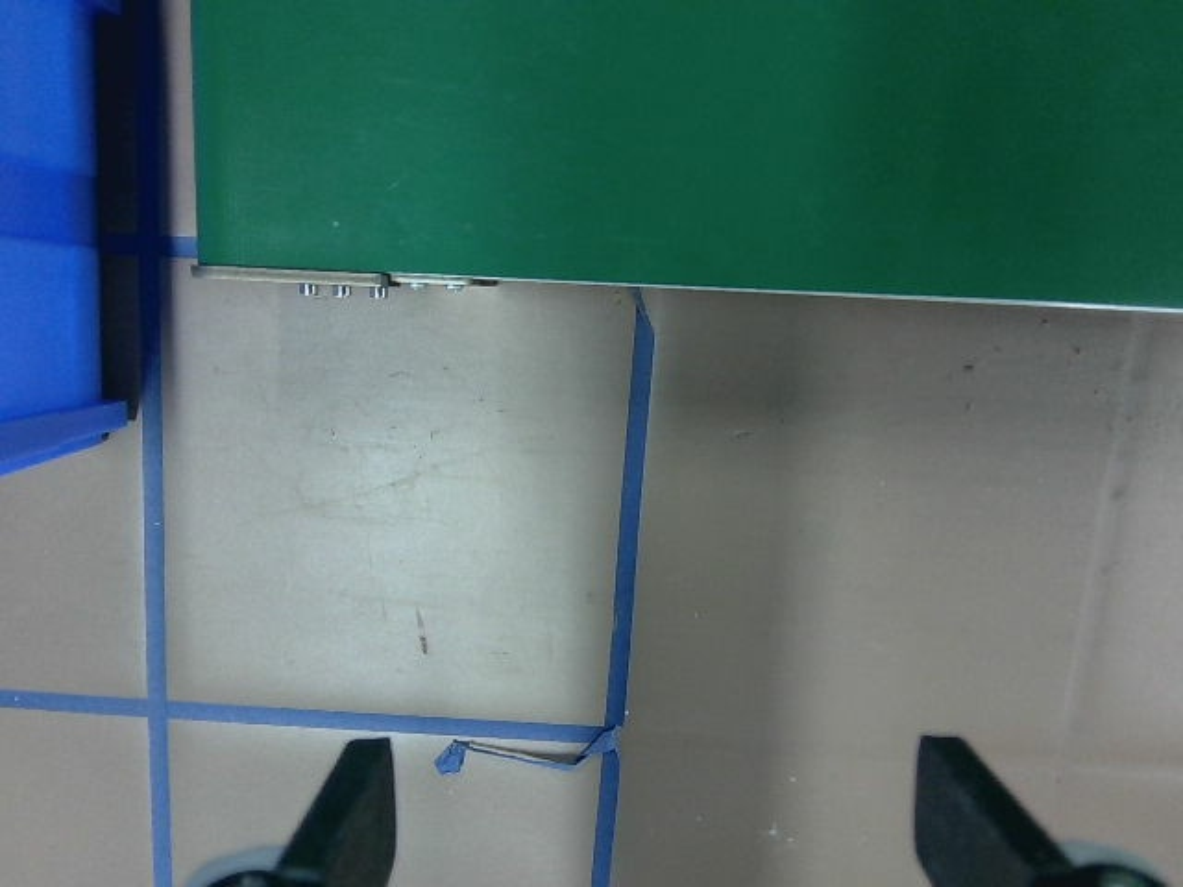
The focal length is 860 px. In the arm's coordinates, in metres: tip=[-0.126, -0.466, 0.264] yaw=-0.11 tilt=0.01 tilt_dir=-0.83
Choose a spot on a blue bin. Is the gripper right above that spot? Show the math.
Blue bin: pixel (56, 414)
Going straight down, the gripper lands at: (619, 494)
Offset right in the image: about -0.244 m
Offset up in the image: about 0.051 m
Image right, in the arm's axes = (cos(yaw), sin(yaw)) = (cos(-0.11), sin(-0.11)) = (0.994, -0.110)
Image up, in the arm's axes = (-sin(yaw), cos(yaw)) = (0.110, 0.994)
Move = offset right * image right + offset up * image up = -0.244 * (0.994, -0.110) + 0.051 * (0.110, 0.994) = (-0.237, 0.078) m
New position = tip + move = (-0.126, -0.466) + (-0.237, 0.078) = (-0.363, -0.388) m
Distance to move = sqrt((-0.237)^2 + 0.078^2) = 0.250 m
Lined up (within 0.02 m)? 0.250 >= 0.02, so no
